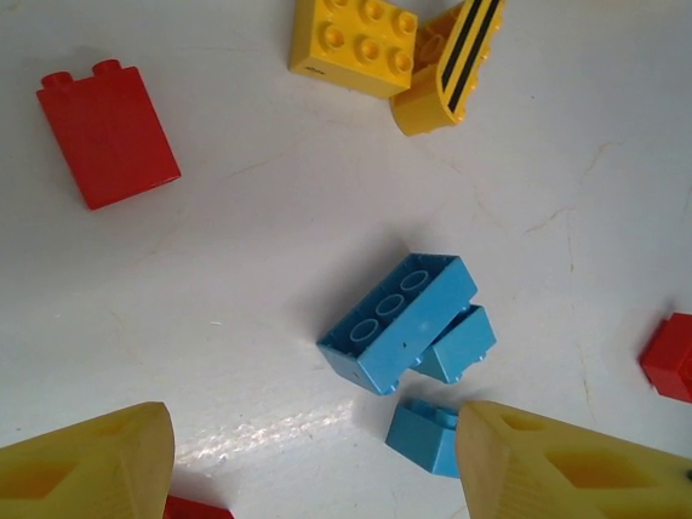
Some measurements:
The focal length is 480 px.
**If this photo were mirrored horizontally, would the blue lego at (384, 335) appear to the left or right of the red lego at (102, 117)?**
left

**Drawing a vertical line through the yellow lego at (352, 40), how many of the red lego at (102, 117) and the yellow lego at (352, 40) lie strictly to its left in the picture: one or none?**
one

**Rotating the picture 90 degrees counterclockwise, which would sit farther left, the blue lego at (384, 335) or the red lego at (102, 117)?**
the red lego

